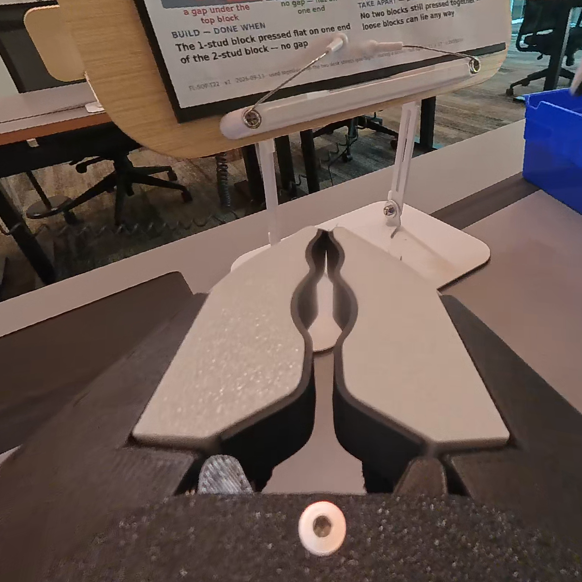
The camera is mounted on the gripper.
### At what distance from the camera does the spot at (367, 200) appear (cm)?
48.9 centimeters.

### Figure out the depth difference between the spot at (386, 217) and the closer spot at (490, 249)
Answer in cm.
6.3 centimeters.

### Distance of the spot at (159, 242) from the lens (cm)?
194.3 centimeters.

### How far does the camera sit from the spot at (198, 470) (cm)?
6.4 centimeters.

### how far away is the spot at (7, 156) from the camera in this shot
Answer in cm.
132.0 centimeters.

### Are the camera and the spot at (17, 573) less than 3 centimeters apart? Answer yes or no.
No.

